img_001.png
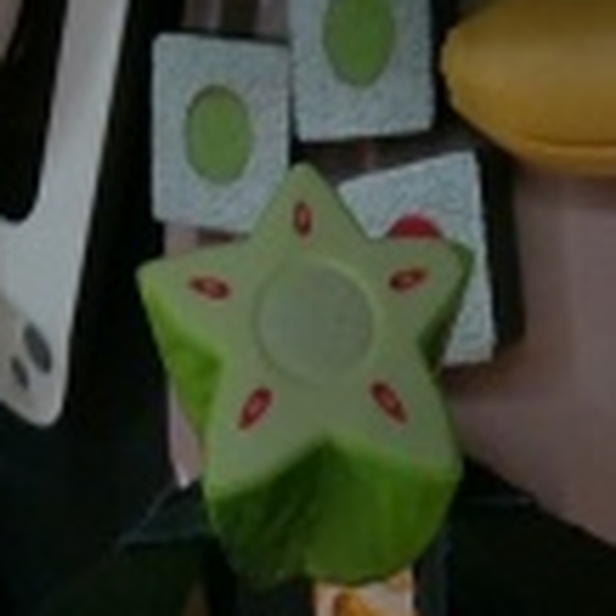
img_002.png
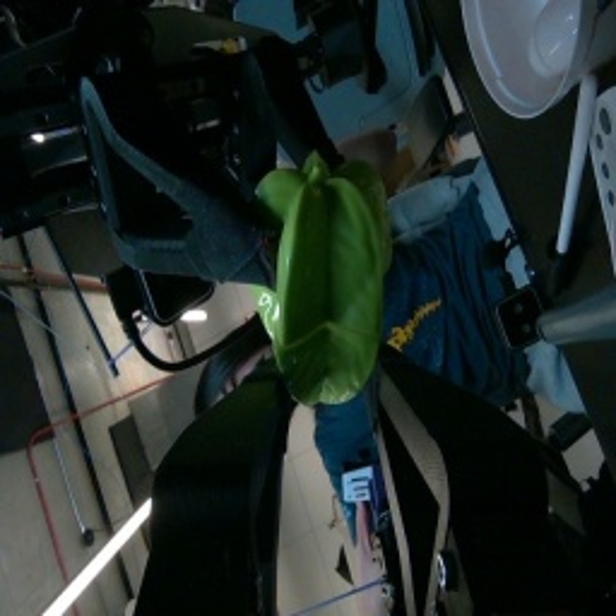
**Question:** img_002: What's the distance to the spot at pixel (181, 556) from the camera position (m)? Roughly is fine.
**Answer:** About 0.07 metres from the camera.

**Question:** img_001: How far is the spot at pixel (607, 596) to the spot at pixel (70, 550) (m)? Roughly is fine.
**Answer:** It's about 0.30 metres.

